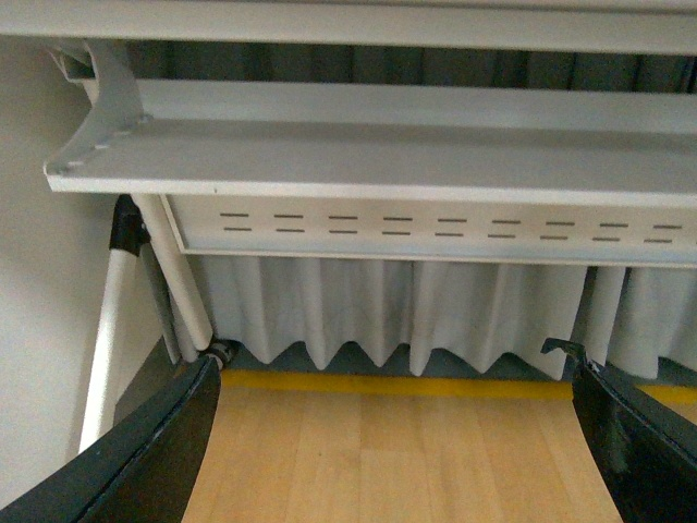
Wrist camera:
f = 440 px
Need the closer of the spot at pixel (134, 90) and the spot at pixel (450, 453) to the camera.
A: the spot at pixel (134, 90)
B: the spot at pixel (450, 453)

A

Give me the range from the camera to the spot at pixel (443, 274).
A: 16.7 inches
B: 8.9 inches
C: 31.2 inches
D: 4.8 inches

C

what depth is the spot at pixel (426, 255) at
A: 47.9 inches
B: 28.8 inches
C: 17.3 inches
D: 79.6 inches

B

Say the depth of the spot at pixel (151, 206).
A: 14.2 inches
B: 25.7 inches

B

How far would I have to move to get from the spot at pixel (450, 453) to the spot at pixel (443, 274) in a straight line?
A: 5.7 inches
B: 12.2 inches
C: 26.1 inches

B

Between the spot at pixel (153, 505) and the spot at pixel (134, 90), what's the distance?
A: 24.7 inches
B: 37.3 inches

A

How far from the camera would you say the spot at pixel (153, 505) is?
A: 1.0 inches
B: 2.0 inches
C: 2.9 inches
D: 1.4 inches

C

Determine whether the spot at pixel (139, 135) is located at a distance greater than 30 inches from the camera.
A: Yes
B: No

B

